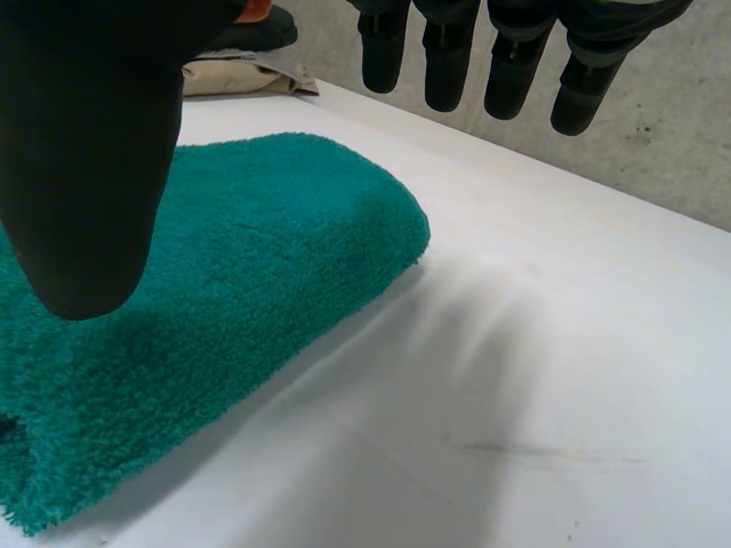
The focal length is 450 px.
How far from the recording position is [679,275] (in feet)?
1.188

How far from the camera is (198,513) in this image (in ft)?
0.431

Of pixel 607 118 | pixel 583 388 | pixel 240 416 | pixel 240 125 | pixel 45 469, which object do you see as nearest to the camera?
pixel 45 469

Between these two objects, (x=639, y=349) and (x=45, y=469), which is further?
(x=639, y=349)

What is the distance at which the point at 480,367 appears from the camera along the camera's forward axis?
0.213 metres

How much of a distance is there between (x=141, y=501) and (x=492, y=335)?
0.569ft

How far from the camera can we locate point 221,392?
0.157m

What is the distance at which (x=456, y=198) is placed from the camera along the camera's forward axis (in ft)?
1.307

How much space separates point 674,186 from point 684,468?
18.39 inches

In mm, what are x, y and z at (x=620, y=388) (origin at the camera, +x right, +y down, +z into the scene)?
(128, 59, 221)

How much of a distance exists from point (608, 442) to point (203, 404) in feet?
0.537

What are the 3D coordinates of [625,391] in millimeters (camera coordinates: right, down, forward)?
(130, 59, 220)

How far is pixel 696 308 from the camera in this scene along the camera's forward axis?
0.316 m

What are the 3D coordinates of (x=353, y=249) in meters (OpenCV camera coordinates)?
(-0.004, -0.010, 0.211)

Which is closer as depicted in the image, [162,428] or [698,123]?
[162,428]

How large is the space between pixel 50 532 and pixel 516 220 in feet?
1.180

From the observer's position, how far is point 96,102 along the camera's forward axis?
0.067m

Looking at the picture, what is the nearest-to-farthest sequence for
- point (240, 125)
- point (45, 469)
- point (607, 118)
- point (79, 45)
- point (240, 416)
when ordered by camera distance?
point (79, 45) → point (45, 469) → point (240, 416) → point (240, 125) → point (607, 118)

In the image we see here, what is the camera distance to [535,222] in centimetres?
39.2

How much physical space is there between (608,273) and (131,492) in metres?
0.329

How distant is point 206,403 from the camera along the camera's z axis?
0.152 meters

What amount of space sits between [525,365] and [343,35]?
0.661 metres

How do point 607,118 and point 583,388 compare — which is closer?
point 583,388
